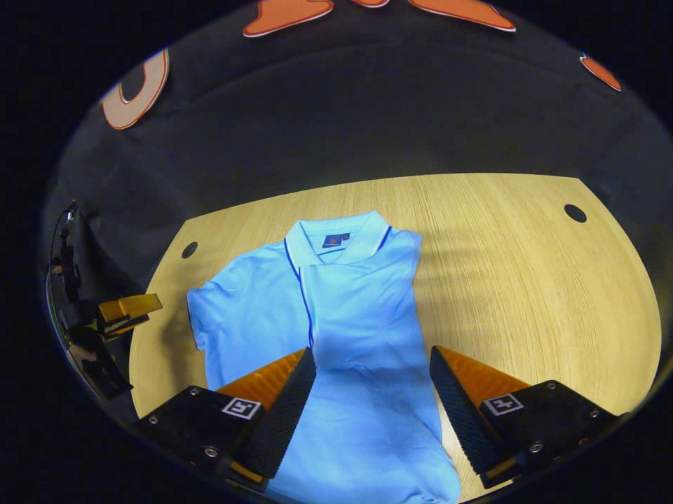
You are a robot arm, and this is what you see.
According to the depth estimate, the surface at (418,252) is 27 cm from the camera.
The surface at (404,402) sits 16 cm from the camera.
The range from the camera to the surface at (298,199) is 46 cm.
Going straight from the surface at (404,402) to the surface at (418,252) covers 20 cm.
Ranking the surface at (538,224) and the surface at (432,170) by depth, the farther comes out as the surface at (432,170).
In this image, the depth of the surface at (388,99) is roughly 25 cm.
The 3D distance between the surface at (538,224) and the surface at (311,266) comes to 37 cm.
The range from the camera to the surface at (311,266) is 30 cm.
